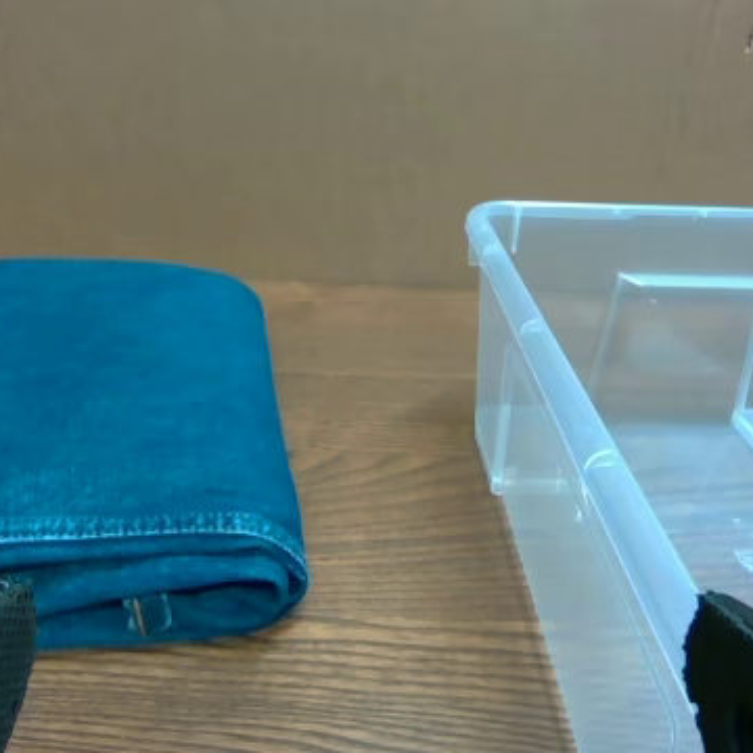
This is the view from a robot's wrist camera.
Can you see if the folded blue denim cloth at (65, 448) is left of the fingertips?
Yes
what's the forward distance to the folded blue denim cloth at (65, 448) from the fingertips along the approach axis
Give it in centimeters. Answer in a sentence.
To be level with the folded blue denim cloth at (65, 448), the gripper must still advance 18.6 centimetres.
